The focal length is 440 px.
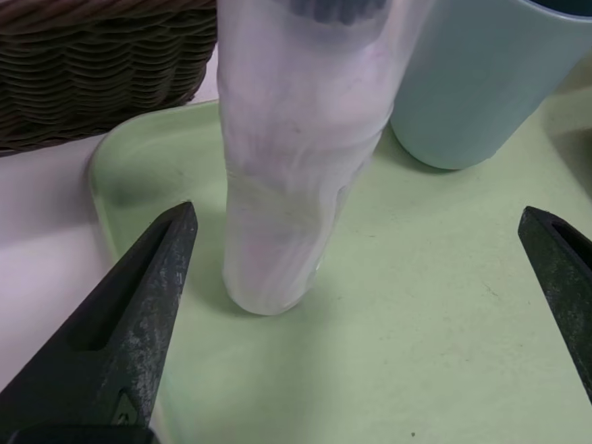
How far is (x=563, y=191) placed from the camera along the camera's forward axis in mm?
246

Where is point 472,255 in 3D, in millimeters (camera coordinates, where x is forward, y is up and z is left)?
(217, -17, -90)

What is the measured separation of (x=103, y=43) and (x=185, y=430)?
5.69 inches

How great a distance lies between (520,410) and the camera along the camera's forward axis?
7.11 inches

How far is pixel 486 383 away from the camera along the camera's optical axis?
0.185 metres

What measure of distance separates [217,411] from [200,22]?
0.477 ft

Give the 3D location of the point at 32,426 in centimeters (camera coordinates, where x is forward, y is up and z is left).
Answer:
(6.2, -2.9, 3.7)

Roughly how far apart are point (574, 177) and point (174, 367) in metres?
0.245

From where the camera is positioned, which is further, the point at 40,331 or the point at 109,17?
the point at 40,331

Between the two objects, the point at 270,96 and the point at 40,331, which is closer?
the point at 270,96

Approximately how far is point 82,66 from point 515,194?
221mm

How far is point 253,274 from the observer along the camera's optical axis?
0.498ft

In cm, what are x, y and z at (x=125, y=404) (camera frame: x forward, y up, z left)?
(7.8, -3.2, 3.0)

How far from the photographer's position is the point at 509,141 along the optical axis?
261mm

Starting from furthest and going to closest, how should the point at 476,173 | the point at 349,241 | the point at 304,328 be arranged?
the point at 476,173
the point at 349,241
the point at 304,328

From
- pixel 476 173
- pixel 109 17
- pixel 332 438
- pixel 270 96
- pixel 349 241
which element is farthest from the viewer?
pixel 476 173

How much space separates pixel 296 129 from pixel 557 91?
283 millimetres

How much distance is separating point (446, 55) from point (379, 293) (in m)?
0.108

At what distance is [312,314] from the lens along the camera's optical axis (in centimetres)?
19.2

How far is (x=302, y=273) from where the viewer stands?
153 millimetres

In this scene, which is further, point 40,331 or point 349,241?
point 349,241

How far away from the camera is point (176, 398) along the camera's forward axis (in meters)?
0.168

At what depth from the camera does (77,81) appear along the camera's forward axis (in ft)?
0.591
